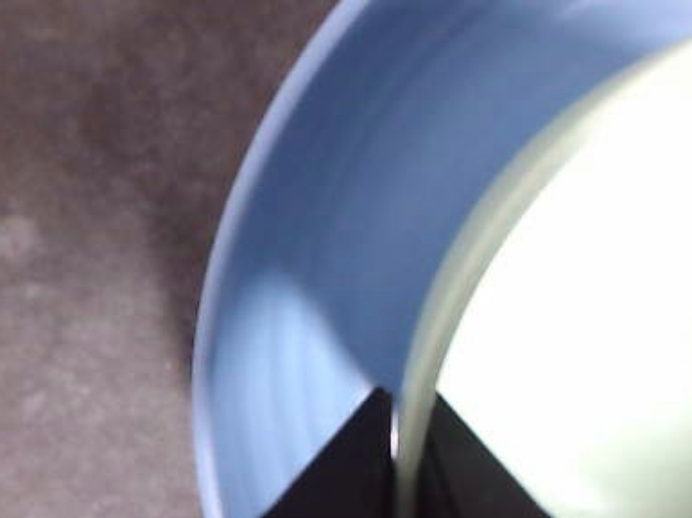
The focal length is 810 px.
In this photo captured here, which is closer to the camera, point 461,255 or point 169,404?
point 461,255

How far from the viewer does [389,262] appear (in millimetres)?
157

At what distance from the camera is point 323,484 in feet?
0.31

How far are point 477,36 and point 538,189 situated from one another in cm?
5.3

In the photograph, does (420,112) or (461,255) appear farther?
(420,112)

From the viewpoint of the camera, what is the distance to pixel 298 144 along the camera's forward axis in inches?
5.11

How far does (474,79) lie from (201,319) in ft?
0.22

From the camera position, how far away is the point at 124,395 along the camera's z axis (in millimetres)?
157

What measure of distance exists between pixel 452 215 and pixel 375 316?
25 millimetres

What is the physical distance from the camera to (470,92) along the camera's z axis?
5.96 inches

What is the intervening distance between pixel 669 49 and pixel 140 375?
108mm

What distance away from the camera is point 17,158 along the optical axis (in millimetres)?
143

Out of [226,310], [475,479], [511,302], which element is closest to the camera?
[475,479]

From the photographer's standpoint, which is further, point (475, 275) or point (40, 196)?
point (40, 196)

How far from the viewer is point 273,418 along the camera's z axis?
152mm

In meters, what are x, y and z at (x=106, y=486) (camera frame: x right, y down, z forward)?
(-0.045, 0.043, 0.161)

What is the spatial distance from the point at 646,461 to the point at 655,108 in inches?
3.11

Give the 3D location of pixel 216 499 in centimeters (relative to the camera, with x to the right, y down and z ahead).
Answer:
(-2.2, 4.0, 14.2)

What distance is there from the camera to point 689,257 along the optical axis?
166mm

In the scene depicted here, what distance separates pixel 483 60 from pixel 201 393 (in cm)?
7.8

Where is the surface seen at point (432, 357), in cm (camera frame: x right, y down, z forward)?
(1.2, 1.3, 10.9)

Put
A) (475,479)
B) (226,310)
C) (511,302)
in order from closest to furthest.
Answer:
1. (475,479)
2. (226,310)
3. (511,302)

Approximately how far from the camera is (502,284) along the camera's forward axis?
6.16 inches
